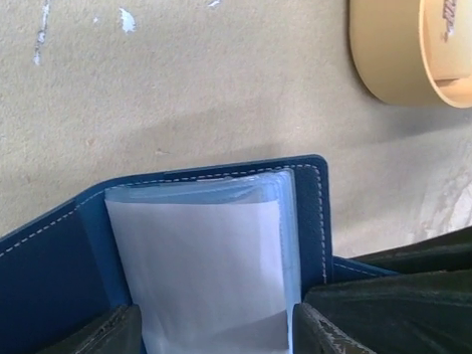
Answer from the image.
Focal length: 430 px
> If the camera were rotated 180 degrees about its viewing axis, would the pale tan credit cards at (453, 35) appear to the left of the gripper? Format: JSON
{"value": "yes"}
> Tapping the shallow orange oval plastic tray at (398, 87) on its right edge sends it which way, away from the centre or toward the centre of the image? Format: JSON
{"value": "toward the centre"}
